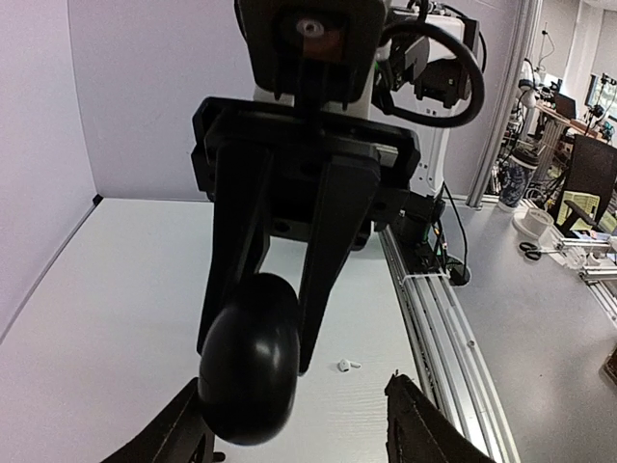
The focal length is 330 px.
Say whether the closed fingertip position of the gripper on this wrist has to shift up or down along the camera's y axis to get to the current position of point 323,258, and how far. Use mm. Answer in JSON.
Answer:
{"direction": "up", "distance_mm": 41}

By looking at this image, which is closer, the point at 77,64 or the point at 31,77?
the point at 31,77

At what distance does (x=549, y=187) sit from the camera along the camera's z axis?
2303mm

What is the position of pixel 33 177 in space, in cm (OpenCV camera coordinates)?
(-54.8, -9.8, 52.0)

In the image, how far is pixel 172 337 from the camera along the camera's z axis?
0.467 metres

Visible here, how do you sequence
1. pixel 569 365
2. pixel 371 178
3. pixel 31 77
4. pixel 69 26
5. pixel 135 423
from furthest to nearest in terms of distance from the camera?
pixel 69 26
pixel 31 77
pixel 569 365
pixel 135 423
pixel 371 178

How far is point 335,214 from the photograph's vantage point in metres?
0.116

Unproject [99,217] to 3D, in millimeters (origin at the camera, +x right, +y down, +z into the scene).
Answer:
(-490, -20, 708)

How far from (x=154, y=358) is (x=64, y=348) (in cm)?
16.6

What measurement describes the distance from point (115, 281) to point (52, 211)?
25.4 centimetres

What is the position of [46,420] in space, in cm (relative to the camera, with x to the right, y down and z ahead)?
(-35.5, 27.3, 31.0)

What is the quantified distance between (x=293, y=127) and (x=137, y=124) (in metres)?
0.720

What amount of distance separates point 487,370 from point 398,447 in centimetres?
45.8

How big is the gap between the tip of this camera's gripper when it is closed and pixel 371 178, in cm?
7.9

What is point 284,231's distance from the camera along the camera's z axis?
0.546 ft

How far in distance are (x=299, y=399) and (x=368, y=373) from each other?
0.360 feet

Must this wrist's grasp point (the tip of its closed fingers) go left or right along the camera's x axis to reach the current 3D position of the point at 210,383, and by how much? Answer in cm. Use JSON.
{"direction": "left", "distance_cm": 2.1}

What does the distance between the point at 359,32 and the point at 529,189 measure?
113.73 inches

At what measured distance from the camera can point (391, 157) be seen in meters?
0.140

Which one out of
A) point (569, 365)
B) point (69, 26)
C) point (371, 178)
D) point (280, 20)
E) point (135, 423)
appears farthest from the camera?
point (69, 26)

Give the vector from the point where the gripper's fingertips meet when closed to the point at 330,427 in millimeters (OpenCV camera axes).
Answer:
(41, 208, 276)

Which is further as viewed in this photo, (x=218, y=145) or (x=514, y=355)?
(x=514, y=355)

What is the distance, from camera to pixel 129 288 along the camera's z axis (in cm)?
53.7

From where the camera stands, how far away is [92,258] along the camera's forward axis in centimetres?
58.9

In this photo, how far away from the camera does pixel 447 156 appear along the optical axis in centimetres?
78.2

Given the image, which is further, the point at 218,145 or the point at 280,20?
the point at 218,145

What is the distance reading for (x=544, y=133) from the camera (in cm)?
240.4
